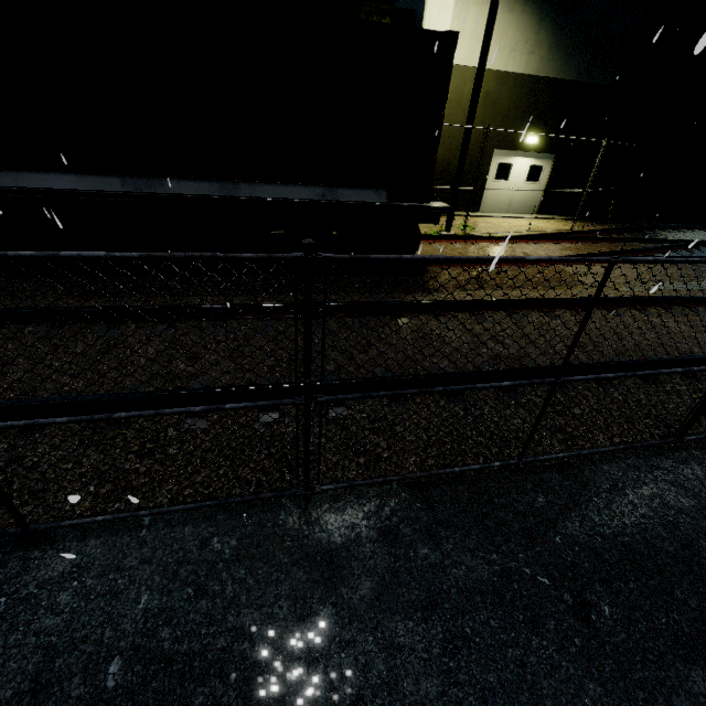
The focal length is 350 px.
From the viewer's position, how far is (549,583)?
265 centimetres

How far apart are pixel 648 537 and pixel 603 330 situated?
4.10 meters

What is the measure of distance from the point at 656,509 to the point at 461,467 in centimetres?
180

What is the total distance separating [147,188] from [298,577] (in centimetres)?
637

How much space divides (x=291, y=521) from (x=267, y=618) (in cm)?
69

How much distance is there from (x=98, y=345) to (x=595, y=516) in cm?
588

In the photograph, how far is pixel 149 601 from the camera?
2365 millimetres

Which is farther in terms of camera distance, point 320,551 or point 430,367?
point 430,367

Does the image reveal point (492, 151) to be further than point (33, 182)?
Yes

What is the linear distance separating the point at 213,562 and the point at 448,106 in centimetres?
1604

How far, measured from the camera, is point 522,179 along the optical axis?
51.1 feet

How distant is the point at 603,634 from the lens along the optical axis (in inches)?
97.0

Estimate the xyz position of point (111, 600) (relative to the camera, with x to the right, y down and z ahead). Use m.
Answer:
(-1.61, 1.65, 2.35)

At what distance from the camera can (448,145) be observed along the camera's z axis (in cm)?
1412

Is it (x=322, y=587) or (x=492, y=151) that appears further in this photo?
(x=492, y=151)

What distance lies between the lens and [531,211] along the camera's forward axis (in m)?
16.5

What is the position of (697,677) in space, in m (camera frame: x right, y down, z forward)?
(2.32, 2.19, 2.38)

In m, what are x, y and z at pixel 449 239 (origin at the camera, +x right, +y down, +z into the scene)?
(2.84, -3.33, 10.38)

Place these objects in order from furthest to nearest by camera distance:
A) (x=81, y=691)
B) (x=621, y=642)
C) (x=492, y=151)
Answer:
(x=492, y=151), (x=621, y=642), (x=81, y=691)

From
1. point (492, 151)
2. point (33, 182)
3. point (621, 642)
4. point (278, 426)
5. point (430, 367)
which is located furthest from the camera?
point (492, 151)

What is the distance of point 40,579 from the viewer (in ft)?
7.97

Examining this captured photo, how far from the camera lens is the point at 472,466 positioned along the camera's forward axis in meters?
3.40

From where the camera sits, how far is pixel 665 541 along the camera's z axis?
3.01 metres
